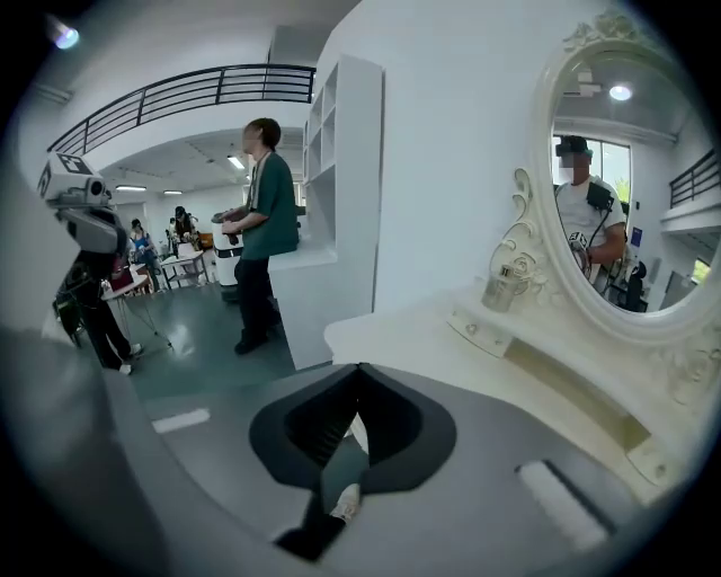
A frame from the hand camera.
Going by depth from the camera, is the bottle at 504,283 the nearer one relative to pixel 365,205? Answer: yes
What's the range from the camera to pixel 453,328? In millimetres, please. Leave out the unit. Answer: 455
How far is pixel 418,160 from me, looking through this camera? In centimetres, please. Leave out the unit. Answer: 64.5
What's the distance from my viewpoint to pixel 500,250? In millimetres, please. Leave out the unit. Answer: 397
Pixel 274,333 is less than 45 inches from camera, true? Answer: no
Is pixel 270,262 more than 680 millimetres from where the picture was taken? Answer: yes
